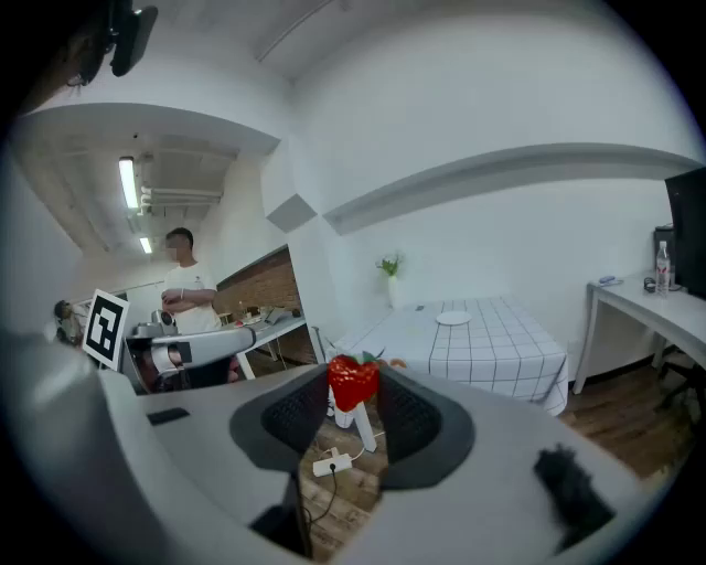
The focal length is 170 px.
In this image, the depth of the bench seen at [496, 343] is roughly 405 mm.
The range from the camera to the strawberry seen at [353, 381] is 94 mm.
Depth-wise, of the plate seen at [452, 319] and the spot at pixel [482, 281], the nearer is the plate seen at [452, 319].
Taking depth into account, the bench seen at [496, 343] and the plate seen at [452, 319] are 247 mm apart.
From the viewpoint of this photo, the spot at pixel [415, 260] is 988 mm away.
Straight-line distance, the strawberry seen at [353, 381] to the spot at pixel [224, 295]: 4141 mm.
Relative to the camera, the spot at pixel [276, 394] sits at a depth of 66 mm.
